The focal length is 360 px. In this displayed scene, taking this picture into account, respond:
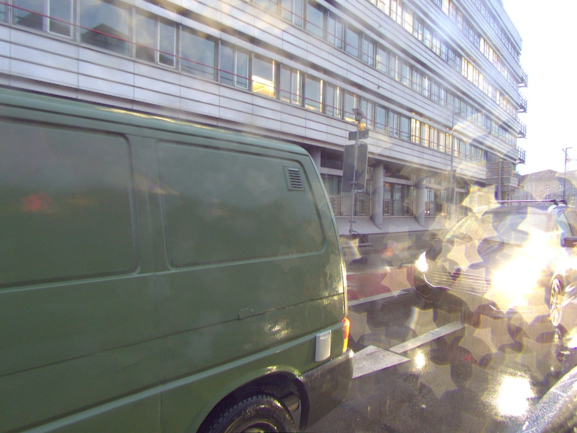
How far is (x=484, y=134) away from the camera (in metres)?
33.7

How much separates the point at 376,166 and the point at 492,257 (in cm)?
1696

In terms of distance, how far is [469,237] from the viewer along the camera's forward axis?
20.7 ft

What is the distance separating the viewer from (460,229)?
6.71 metres

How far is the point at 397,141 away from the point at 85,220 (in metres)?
22.0

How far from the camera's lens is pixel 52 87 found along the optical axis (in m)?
1.22

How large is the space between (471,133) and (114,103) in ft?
112

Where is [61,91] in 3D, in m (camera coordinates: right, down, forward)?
(-0.83, -0.44, 1.27)

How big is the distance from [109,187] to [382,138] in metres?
20.3

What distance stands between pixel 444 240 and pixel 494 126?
3644cm

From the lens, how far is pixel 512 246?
16.9 feet

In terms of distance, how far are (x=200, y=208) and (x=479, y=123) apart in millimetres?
35897

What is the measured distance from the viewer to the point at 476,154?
32.7 metres

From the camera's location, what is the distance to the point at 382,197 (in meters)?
21.5

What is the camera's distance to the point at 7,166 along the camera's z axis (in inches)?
39.3

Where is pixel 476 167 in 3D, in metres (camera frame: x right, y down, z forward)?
(16.49, -4.15, 32.03)

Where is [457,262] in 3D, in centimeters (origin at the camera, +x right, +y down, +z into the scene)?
(241, 63, 521)

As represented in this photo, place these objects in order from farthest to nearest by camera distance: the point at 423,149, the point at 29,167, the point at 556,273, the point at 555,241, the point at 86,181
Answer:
the point at 423,149, the point at 555,241, the point at 556,273, the point at 86,181, the point at 29,167

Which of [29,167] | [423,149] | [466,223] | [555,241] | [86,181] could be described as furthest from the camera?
[423,149]

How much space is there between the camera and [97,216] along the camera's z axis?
1.16 meters

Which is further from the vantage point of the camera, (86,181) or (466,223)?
(466,223)

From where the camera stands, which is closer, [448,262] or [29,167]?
[29,167]
